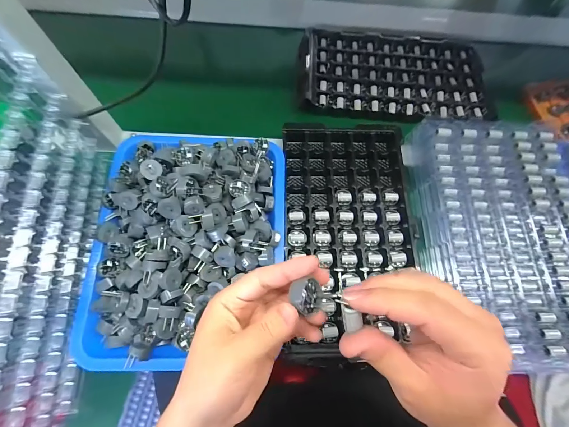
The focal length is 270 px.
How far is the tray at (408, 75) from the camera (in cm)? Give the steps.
Opposite edges: (299, 71), (484, 85)
Real size ≈ 36.5 cm
Size in the image = √((484 − 299)² + (85 − 71)²) = 186 px
Distance from the camera = focal length × real size ÷ size in the image = 270 × 36.5 ÷ 186 = 53.0 cm
